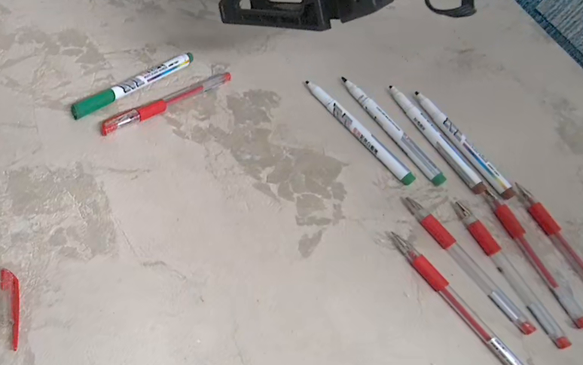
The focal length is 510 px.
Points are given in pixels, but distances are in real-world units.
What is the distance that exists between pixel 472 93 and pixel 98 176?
1.506 feet

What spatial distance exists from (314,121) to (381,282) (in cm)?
16.2

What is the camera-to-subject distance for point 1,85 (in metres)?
0.378

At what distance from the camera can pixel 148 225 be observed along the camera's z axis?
14.49 inches

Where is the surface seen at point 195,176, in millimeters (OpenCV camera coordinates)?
(-78, -6, 419)

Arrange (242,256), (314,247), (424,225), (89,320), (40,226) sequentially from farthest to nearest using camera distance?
(424,225)
(314,247)
(242,256)
(40,226)
(89,320)

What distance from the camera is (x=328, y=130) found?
53.2 centimetres

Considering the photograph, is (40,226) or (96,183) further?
(96,183)

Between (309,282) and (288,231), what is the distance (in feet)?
0.142

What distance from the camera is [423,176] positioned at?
0.555 meters

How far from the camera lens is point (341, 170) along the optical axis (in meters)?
0.507

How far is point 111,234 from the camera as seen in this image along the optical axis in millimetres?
348

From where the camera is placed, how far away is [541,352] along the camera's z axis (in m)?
0.483

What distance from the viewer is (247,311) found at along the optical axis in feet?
1.204

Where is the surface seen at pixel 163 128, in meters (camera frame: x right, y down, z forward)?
(-0.108, -0.045, 0.435)

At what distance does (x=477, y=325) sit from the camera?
1.515 feet

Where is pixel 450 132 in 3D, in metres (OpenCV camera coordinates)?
(0.144, -0.041, 0.606)

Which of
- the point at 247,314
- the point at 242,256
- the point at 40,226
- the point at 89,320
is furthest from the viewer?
the point at 242,256

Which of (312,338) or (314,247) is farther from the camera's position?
(314,247)

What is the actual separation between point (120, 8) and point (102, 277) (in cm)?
28.8

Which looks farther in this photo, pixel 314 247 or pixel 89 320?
pixel 314 247

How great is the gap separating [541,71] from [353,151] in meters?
0.357

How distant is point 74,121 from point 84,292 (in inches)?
5.84
